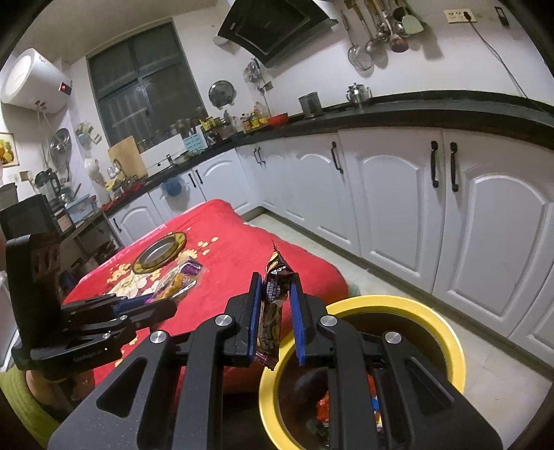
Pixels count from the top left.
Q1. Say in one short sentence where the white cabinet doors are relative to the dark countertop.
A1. The white cabinet doors are under the dark countertop.

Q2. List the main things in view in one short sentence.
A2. There are white cabinets, a dark countertop, hanging utensils, a table with a red cover, a yellow-rimmed round container and black gripper parts.

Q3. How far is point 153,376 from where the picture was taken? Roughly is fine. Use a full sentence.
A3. The depth of point 153,376 is 5 centimeters.

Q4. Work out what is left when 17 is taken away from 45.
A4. 28 is left

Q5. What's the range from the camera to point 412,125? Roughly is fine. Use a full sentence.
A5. The depth at point 412,125 is 42 centimeters.

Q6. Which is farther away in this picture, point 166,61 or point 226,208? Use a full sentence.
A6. Of point 166,61 and point 226,208, the one farther from the camera is point 166,61.

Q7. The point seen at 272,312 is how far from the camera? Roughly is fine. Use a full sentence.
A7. Seen from the camera, the point seen at 272,312 lies at a depth of 12 centimeters.

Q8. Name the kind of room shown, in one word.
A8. Kitchen

